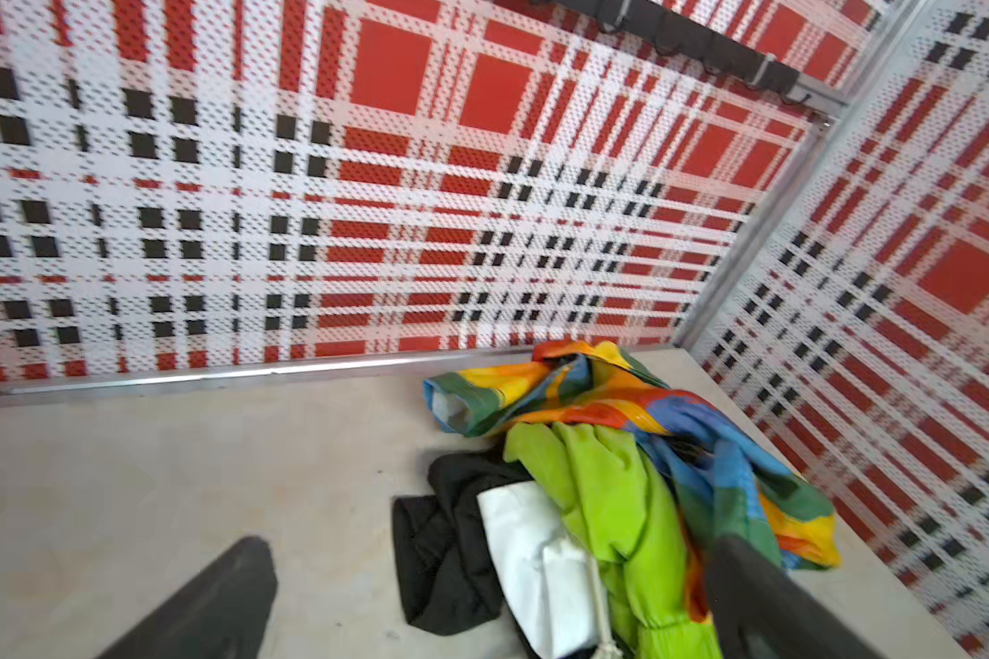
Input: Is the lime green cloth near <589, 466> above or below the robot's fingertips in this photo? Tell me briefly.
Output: The lime green cloth near <589, 466> appears above the robot's fingertips in the photo.
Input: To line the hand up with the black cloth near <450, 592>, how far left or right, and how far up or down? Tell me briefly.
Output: Approximately 3.1 centimeters to the left and 30.8 centimeters down.
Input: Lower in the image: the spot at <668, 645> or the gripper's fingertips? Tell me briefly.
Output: The spot at <668, 645> is lower in the image.
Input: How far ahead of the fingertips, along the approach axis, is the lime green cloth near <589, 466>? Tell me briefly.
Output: 24.4 centimeters from the fingertips.
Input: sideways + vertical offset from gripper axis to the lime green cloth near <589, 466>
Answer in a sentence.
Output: The in-plane displacement from the gripper axis to the lime green cloth near <589, 466> amounts to 9.6 centimeters to the right and 22.0 centimeters down.
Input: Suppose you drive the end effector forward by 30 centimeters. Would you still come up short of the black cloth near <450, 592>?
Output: nope
